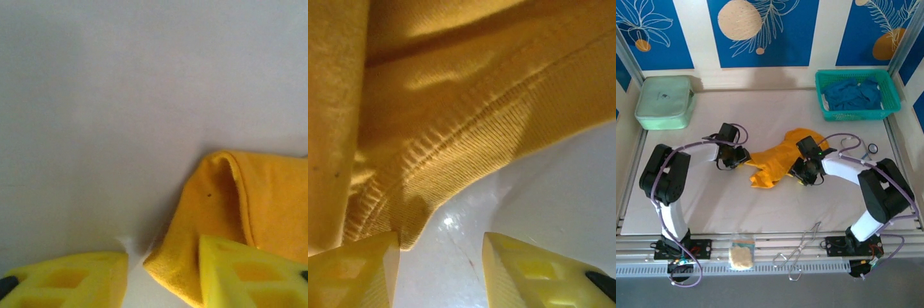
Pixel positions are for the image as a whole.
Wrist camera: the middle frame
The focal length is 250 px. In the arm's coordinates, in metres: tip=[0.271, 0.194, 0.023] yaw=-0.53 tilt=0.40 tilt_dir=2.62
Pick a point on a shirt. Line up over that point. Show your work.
Shirt: pixel (330, 96)
Where the gripper would land: (449, 229)
Offset right in the picture ≈ -0.030 m
Offset up in the picture ≈ 0.055 m
Picture right, in the arm's axes = (cos(yaw), sin(yaw)) = (cos(-0.53), sin(-0.53)) = (0.863, -0.506)
Picture up, in the arm's axes = (-sin(yaw), cos(yaw)) = (0.506, 0.863)
Move = offset right * picture right + offset up * picture up = -0.030 * (0.863, -0.506) + 0.055 * (0.506, 0.863) = (0.002, 0.063) m
New position = tip + move = (0.271, 0.194) + (0.002, 0.063) = (0.273, 0.257) m
Length of the move = sqrt(0.002^2 + 0.063^2) = 0.063 m
Lined up to begin with (within 0.02 m)? 0.063 >= 0.02, so no
